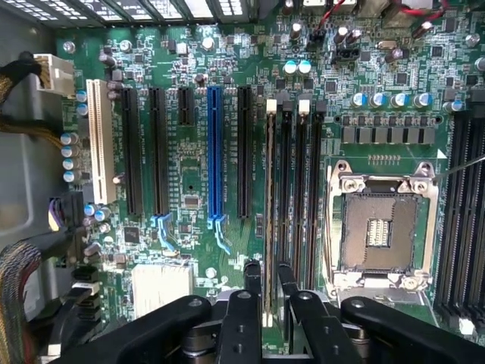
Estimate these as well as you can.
Query: The ram stays where it is. Does the empty processor socket need to be moved left or right to reach it?
Result: left
Query: The empty processor socket wider than 20 millimetres? True or false?
Result: true
